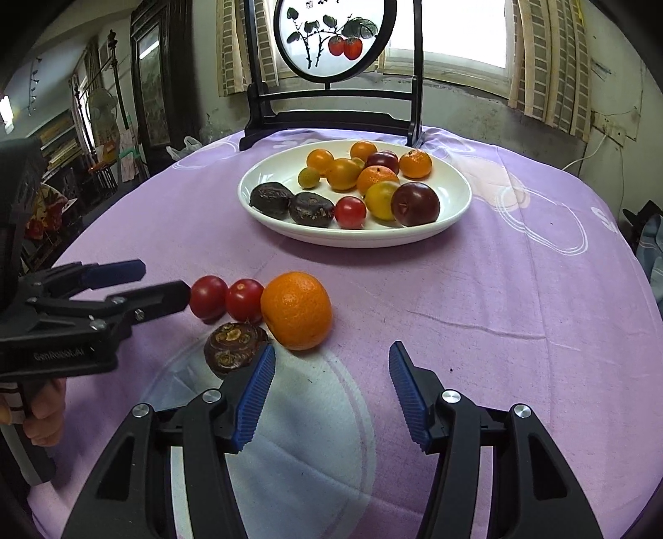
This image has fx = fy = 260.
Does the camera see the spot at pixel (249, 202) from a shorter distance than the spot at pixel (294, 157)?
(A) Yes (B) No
A

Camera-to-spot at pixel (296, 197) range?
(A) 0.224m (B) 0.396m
A

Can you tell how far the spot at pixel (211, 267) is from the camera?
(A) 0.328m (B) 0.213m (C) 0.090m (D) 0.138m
B

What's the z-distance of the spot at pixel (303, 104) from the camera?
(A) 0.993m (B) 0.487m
A

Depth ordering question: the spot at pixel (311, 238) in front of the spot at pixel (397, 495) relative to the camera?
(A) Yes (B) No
B

